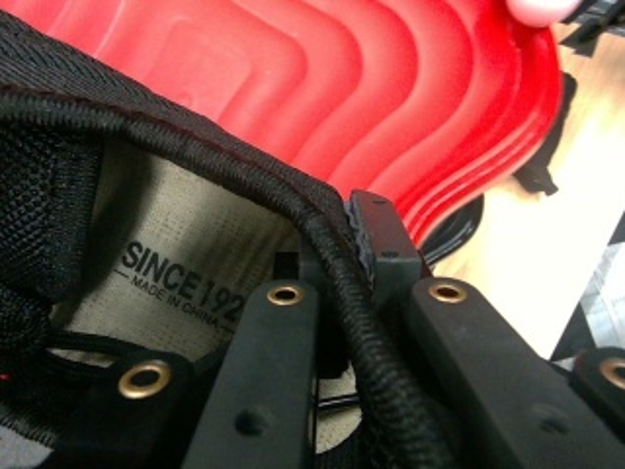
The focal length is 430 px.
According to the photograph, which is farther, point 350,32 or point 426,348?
point 350,32

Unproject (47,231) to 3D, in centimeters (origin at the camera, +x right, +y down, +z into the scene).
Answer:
(-6.7, -0.1, 10.7)

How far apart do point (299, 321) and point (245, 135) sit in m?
0.129

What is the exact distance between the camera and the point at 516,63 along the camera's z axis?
0.213 metres

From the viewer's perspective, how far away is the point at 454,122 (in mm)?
206

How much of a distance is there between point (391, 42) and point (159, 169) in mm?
131

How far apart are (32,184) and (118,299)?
0.158 feet

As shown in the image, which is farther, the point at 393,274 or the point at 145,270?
the point at 145,270

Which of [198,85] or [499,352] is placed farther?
[198,85]

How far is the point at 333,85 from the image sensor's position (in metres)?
0.194

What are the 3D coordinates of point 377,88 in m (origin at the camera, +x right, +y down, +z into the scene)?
(0.031, -0.068, 0.199)

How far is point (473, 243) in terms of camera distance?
49.5 centimetres

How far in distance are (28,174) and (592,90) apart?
1.923 feet

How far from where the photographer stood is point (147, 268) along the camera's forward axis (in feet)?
0.437

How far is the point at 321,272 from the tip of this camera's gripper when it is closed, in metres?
0.021

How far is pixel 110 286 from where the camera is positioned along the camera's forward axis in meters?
0.135

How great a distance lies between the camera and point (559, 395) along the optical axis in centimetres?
5.4

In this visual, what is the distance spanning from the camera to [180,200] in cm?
13.0

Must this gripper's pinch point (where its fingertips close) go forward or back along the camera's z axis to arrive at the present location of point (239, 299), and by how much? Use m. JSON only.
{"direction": "forward", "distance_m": 0.026}

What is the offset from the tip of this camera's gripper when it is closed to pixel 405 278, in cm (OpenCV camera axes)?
(1.4, 1.3, -2.2)

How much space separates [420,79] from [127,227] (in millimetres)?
149

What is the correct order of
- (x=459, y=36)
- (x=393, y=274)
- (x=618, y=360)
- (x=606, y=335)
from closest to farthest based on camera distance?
(x=618, y=360) < (x=393, y=274) < (x=459, y=36) < (x=606, y=335)

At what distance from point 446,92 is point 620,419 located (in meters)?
0.180

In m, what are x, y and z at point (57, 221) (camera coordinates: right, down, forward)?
(-0.065, -0.003, 0.108)

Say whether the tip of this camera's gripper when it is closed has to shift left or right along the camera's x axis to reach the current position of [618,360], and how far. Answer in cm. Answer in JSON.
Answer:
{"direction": "right", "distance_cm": 4.1}

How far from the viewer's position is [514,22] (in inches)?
8.30

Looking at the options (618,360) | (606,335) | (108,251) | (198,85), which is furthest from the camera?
(606,335)
